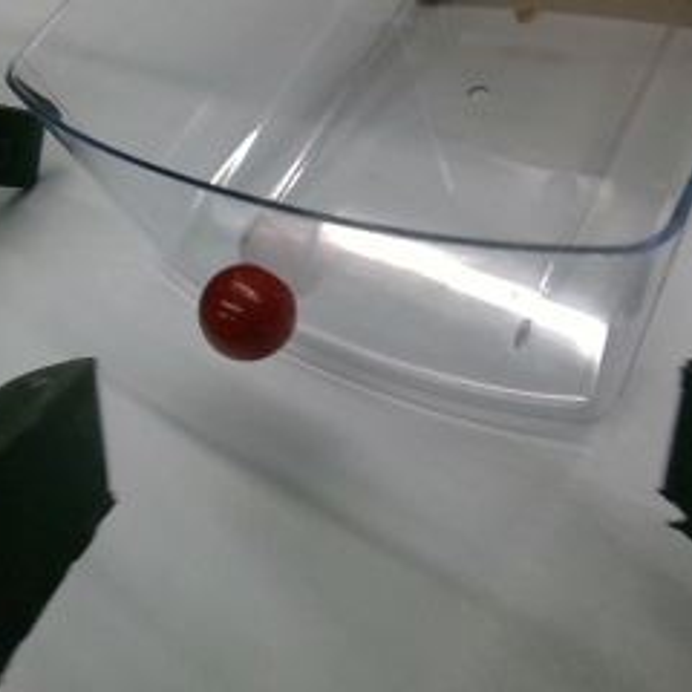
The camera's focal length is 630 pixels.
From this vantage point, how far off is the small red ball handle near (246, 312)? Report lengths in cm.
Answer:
11 cm
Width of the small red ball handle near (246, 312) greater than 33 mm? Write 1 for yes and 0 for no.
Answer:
0
